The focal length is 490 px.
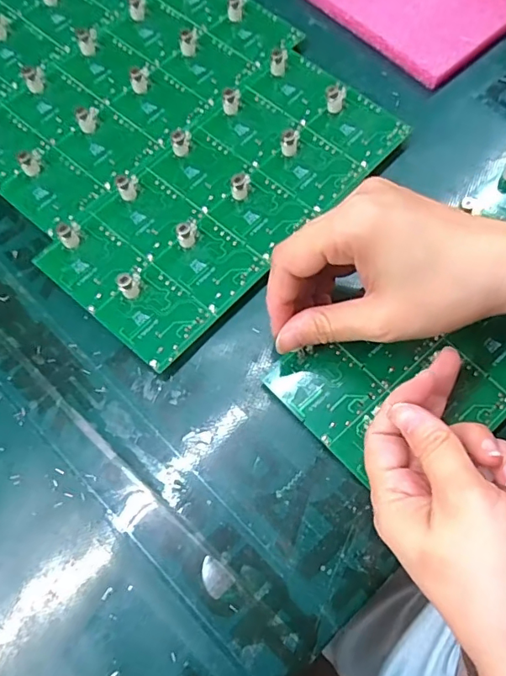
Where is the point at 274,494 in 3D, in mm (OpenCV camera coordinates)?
(11, 82, 247)

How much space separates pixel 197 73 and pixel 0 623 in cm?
35.3

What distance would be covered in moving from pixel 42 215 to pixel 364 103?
0.718ft

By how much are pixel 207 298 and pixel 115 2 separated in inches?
9.78

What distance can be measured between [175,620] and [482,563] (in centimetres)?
14.8

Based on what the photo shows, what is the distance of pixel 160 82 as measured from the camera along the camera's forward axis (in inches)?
14.50

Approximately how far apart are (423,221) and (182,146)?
17.7cm

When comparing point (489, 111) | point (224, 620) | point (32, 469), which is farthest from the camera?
point (489, 111)

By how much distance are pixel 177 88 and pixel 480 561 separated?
1.126 feet

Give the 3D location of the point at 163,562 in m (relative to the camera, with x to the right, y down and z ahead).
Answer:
(-0.045, 0.112, 0.237)

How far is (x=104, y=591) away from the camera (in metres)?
0.233

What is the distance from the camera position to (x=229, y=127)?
13.77 inches

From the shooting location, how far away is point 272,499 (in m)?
0.246

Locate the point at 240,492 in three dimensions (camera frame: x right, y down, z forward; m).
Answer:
(-0.006, 0.081, 0.250)

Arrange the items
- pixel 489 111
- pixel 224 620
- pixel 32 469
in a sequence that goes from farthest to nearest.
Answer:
pixel 489 111 > pixel 32 469 > pixel 224 620

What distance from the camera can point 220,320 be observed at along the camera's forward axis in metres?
0.291

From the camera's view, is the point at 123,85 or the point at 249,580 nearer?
the point at 249,580

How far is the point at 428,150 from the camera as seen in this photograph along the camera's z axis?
342 mm

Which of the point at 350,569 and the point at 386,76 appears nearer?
the point at 350,569

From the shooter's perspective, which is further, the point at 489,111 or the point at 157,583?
the point at 489,111

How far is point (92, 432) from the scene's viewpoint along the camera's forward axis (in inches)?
10.60

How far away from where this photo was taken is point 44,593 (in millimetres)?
235

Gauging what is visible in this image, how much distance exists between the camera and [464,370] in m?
0.263
